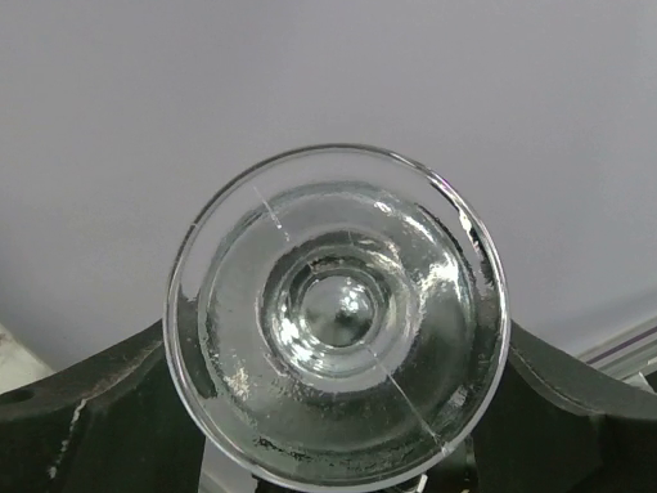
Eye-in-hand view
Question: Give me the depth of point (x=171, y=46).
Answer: 0.518m

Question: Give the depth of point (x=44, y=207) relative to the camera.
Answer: 0.604m

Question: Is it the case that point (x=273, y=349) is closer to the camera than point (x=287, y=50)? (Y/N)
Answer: Y

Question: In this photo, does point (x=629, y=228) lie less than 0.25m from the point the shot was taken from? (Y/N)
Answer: N

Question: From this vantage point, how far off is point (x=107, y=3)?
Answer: 0.504m

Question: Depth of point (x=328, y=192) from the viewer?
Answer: 0.099m

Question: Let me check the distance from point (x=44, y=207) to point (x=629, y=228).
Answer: 0.695m

